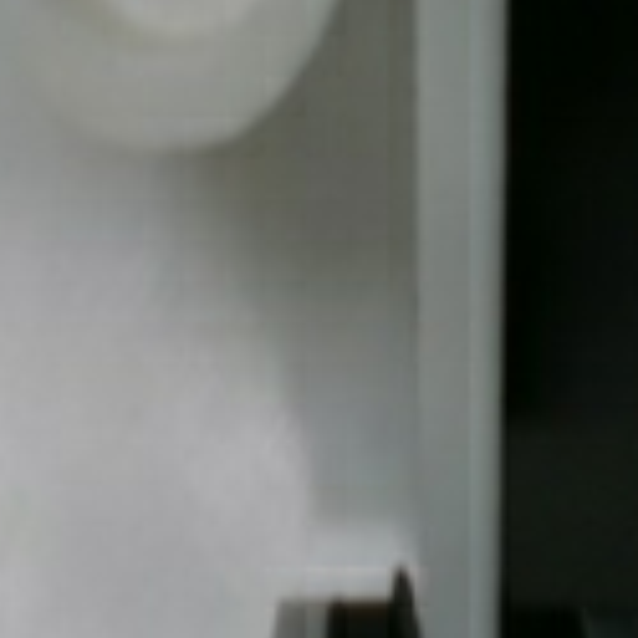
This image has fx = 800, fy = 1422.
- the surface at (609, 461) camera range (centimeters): 10.0
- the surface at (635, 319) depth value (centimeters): 9.6
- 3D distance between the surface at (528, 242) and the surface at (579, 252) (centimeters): 0.6
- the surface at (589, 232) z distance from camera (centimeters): 9.4
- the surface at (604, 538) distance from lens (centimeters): 10.2
